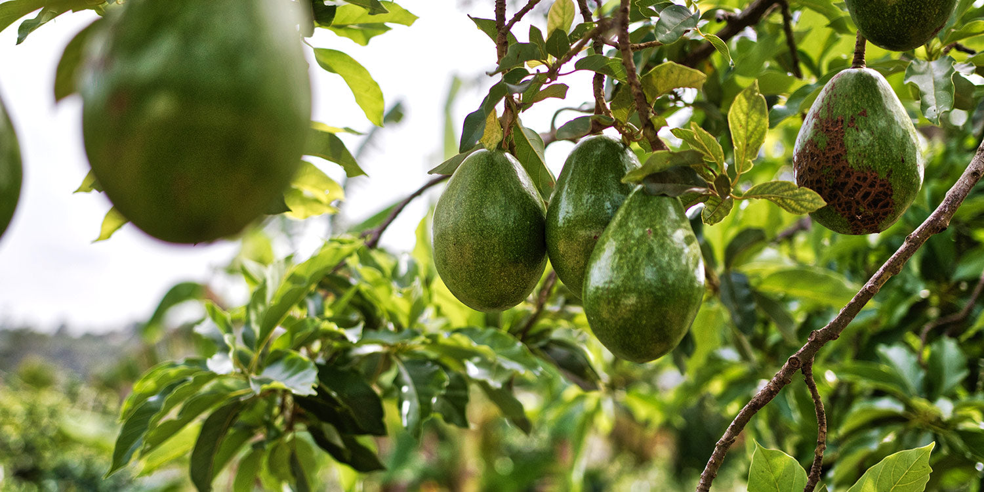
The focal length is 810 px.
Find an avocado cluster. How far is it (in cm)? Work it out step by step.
Pixel: (578, 244)
Endpoints: (438, 201), (704, 289)
Size in the image = √((704 - 438)² + (289 - 201)²) = 280 px
Actual size ≈ 22.3 cm
Distance from the camera = focal length × actual size / size in the image = 810 × 22.3 / 280 = 64.5 cm
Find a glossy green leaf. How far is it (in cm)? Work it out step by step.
Pixel: (748, 123)
Endpoints: (743, 163), (753, 82)
Size in the image = √((753 - 743)² + (163 - 82)²) = 82 px
Actual size ≈ 6.4 cm
Distance from the camera = focal length × actual size / size in the image = 810 × 6.4 / 82 = 63.2 cm
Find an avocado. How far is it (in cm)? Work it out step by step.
Pixel: (643, 277)
Endpoints: (632, 360), (657, 197)
Size in the image = √((657 - 632)² + (360 - 197)²) = 165 px
Actual size ≈ 11.9 cm
Distance from the camera = focal length × actual size / size in the image = 810 × 11.9 / 165 = 58.4 cm
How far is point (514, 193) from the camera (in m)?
0.662
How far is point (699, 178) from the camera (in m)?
0.614
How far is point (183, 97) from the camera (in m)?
0.414
